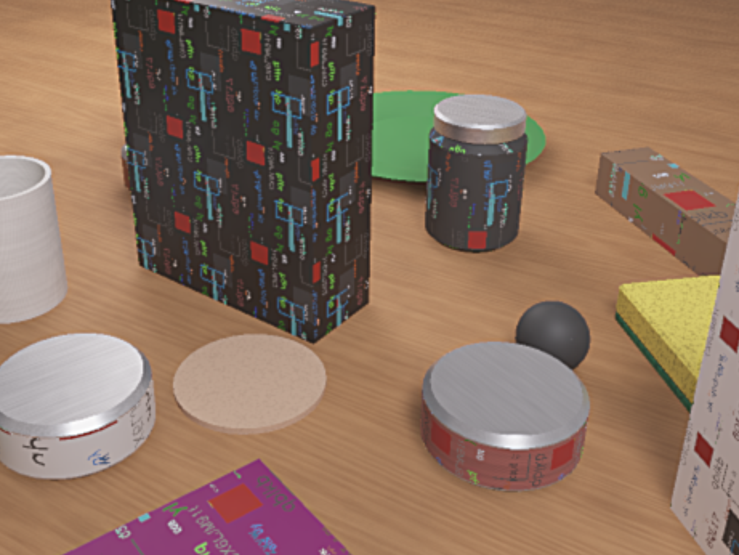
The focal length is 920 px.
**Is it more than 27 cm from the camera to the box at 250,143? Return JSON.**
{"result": true}

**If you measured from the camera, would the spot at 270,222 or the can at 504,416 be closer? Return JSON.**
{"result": "can at 504,416"}

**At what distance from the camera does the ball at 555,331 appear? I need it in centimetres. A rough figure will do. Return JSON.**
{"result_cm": 52}

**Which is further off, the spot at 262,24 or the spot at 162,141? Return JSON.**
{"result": "spot at 162,141"}

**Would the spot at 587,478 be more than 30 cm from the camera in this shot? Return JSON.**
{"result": true}

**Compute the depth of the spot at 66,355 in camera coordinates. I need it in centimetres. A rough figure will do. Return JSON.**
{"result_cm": 49}

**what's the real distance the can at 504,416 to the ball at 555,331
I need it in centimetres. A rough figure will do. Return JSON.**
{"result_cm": 8}

